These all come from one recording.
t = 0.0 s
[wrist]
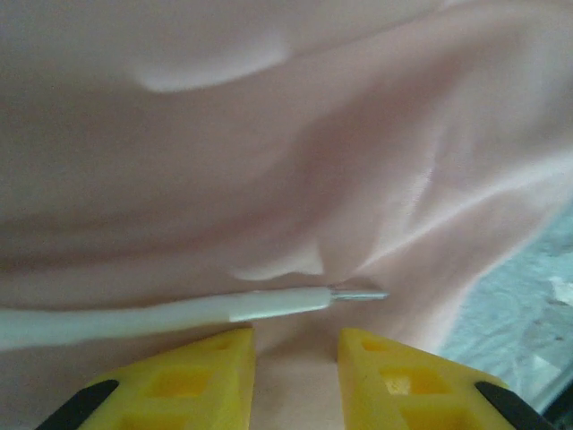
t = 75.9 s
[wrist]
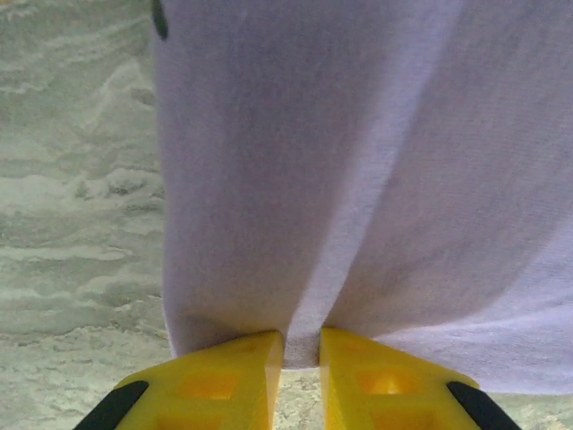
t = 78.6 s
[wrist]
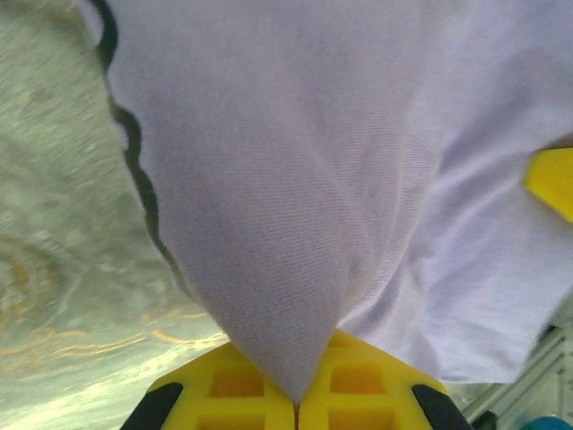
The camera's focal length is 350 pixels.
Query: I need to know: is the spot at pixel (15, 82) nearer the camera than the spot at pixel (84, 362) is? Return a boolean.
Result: True
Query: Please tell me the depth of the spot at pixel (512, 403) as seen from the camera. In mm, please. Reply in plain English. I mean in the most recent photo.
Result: Depth: 485 mm.
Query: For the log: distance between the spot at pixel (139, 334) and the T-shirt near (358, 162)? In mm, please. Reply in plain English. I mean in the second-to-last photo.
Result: They're about 65 mm apart.
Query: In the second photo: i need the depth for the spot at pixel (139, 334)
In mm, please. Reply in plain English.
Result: Approximately 84 mm.
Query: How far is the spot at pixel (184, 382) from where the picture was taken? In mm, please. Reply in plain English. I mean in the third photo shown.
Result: I'd estimate 63 mm.
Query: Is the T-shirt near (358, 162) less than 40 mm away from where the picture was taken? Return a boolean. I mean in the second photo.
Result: False
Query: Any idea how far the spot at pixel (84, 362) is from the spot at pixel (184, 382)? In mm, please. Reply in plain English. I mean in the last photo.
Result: 160 mm or so.
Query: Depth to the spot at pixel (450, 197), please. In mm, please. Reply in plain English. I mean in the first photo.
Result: Roughly 147 mm.
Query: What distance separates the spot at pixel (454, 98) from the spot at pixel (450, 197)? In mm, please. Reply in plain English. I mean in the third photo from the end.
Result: My estimate is 40 mm.
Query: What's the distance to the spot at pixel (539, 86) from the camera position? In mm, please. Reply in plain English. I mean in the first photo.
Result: The spot at pixel (539, 86) sits about 151 mm away.
